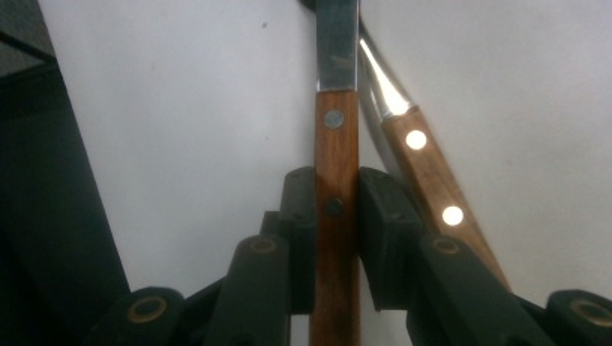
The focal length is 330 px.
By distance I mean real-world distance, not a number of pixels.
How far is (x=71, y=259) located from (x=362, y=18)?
0.172 m

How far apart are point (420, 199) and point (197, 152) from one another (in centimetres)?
8.1

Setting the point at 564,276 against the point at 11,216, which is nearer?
the point at 564,276

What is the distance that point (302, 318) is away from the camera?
0.096m

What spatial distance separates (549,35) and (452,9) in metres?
0.037

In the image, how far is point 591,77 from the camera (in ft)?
0.385

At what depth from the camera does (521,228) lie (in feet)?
0.372

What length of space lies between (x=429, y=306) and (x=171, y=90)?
113 millimetres

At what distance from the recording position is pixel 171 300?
5.8 cm

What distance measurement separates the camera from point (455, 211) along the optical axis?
0.103 metres

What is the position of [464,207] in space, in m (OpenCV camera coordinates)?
(0.050, 0.011, 0.104)

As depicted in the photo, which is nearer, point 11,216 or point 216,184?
point 216,184

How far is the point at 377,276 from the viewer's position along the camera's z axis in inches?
2.83

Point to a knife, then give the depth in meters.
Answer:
(335, 141), 0.084 meters

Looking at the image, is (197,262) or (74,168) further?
(74,168)

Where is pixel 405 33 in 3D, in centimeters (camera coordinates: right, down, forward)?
(3.8, -5.3, 12.2)

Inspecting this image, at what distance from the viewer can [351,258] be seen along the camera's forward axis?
0.083 metres

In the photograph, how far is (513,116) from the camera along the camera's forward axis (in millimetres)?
117
